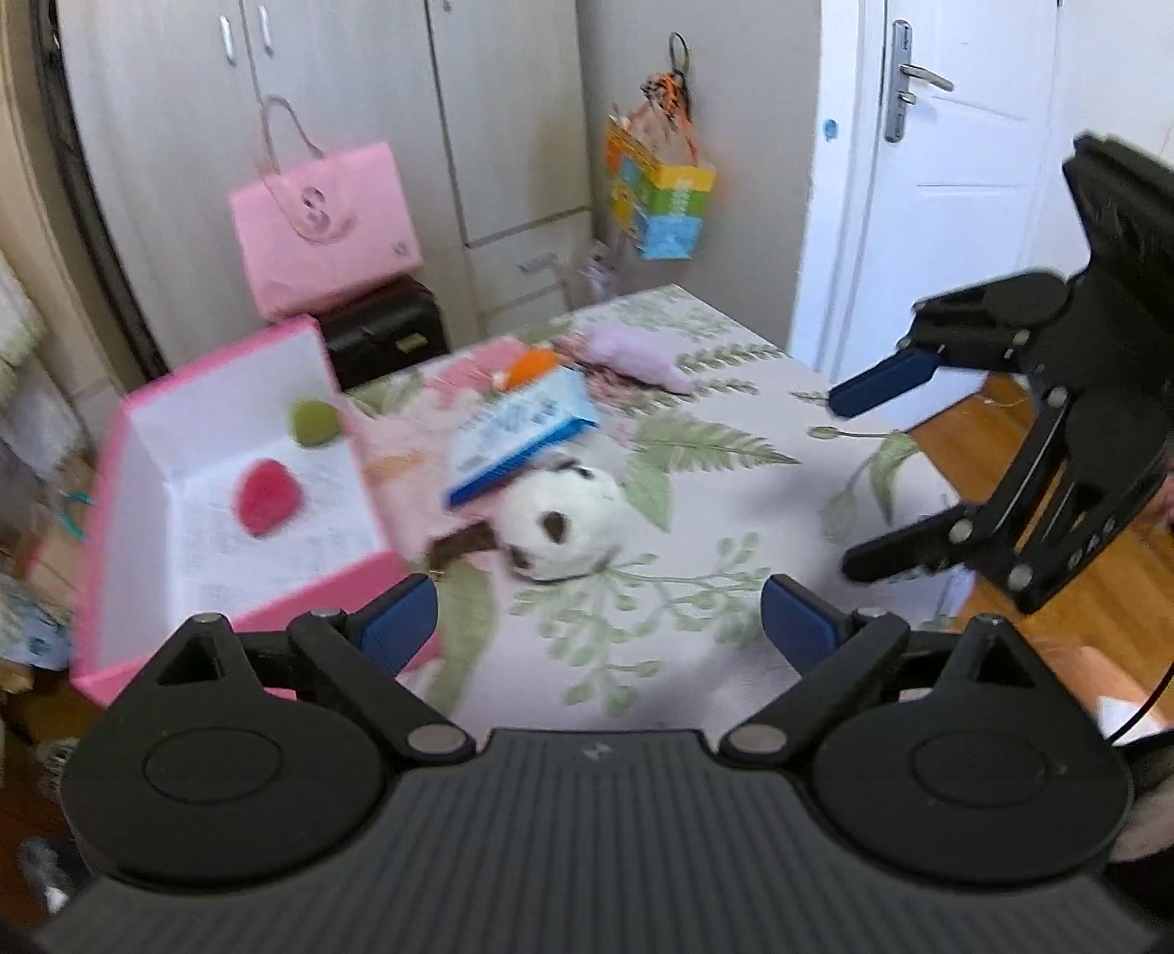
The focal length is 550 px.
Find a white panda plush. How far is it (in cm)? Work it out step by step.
Location: (560, 518)
Endpoints: (498, 541), (625, 502)
Span in pixels = √((625 − 498)² + (541 − 502)²) = 133 px
Real span ≈ 7.9 cm
Distance = focal length × real span ÷ span in pixels = 550 × 7.9 ÷ 133 = 32.7 cm
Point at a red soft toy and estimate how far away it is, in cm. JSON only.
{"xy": [266, 498], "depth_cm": 36.5}
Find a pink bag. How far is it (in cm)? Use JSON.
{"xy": [323, 230], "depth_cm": 82.3}
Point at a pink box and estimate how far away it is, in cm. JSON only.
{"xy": [169, 551], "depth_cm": 35.4}
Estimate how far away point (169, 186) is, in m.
0.670
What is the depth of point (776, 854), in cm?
4.0
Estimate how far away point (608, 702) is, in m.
0.286
